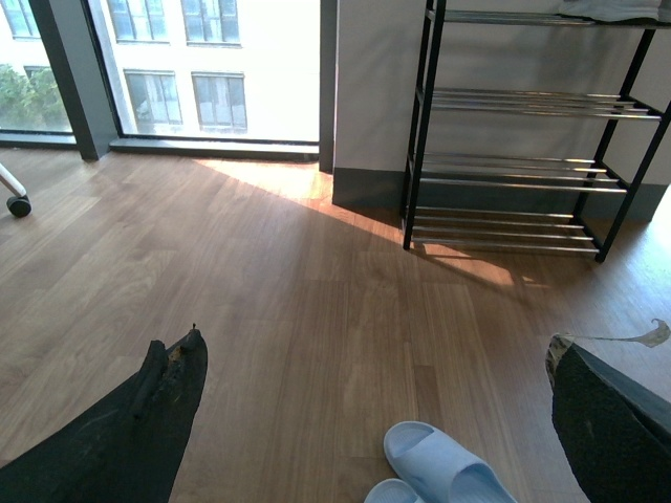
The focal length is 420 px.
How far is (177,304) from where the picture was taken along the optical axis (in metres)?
0.87

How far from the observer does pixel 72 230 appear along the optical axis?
1118 millimetres

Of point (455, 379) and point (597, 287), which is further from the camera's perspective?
point (597, 287)

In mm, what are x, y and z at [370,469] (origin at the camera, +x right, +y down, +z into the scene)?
(52, 308, 603)

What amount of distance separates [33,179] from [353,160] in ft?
3.54

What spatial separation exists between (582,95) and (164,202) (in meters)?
1.17

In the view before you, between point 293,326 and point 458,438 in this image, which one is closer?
point 458,438

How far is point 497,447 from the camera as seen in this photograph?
62.2 centimetres

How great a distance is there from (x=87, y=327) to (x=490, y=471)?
0.75 metres

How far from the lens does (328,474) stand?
0.60m

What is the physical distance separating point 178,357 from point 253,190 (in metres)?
1.30

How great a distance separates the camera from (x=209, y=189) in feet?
4.41

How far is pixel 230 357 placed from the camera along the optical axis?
2.490ft

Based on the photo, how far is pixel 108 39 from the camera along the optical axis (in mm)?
1536

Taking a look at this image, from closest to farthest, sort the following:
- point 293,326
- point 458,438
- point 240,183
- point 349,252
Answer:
point 458,438
point 293,326
point 349,252
point 240,183

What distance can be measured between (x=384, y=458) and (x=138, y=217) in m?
0.94

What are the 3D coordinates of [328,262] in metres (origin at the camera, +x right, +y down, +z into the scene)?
(-0.015, 0.012, 1.008)

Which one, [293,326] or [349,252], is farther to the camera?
[349,252]

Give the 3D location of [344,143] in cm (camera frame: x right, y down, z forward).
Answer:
(2.6, -31.6, 115.7)

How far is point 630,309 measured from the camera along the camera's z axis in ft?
2.90

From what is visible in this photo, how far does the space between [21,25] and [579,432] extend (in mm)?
2071

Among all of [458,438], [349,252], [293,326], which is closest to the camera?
[458,438]

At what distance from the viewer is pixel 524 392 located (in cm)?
70.1
